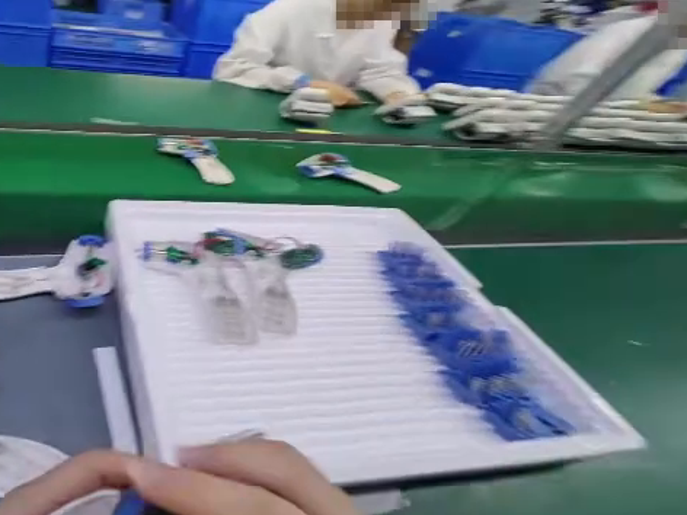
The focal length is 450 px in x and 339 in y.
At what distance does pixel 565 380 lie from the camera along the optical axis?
0.573 metres

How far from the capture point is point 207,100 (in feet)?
3.716

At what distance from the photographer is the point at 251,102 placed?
1170 millimetres

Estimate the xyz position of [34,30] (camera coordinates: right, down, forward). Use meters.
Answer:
(-1.139, -1.200, 1.366)

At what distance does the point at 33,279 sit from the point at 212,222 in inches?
8.48

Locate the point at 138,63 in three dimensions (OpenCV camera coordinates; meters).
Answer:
(-0.809, -1.131, 1.731)

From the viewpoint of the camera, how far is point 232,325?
427 mm

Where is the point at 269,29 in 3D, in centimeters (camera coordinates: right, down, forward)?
(-13.8, -75.4, 107.8)

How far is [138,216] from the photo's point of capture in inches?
18.13

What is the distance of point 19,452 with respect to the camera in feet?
0.936

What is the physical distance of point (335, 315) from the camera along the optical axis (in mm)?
505

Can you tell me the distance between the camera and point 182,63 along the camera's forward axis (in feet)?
6.155

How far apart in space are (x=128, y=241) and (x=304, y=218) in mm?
228

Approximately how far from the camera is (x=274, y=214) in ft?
1.874
